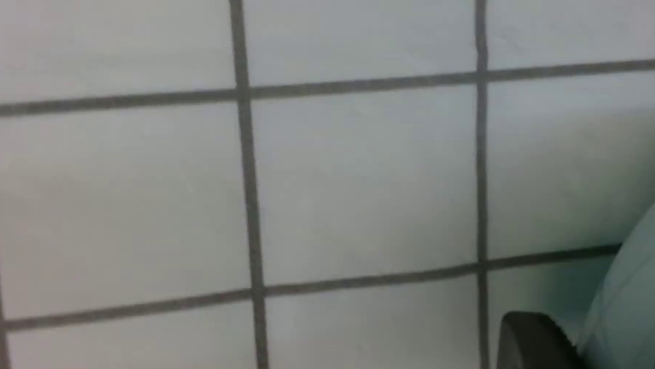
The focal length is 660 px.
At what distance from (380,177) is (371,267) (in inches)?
0.68

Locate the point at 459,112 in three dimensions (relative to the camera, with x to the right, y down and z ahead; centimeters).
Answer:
(2.5, -1.3, 12.3)

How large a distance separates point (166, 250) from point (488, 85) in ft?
0.217

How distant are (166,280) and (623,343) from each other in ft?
0.247

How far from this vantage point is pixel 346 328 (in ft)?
0.415

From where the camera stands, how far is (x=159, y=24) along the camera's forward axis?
0.110m

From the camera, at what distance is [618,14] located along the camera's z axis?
4.90 inches

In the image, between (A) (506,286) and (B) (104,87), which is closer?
(B) (104,87)

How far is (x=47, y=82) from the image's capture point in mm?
109

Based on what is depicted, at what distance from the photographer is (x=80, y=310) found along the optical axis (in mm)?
117

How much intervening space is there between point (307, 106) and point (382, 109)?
0.014 meters

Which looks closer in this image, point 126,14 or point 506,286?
point 126,14

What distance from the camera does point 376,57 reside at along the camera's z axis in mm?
118

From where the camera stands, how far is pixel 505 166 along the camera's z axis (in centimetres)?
12.6

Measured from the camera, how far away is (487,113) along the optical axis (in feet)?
0.406

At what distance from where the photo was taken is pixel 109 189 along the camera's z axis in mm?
114

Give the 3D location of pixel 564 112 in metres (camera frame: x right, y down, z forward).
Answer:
(0.046, -0.014, 0.126)

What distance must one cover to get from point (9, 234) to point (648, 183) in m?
0.120

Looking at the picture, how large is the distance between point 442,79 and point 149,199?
0.057 meters

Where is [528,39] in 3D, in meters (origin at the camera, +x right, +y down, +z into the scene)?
(0.037, -0.027, 0.122)
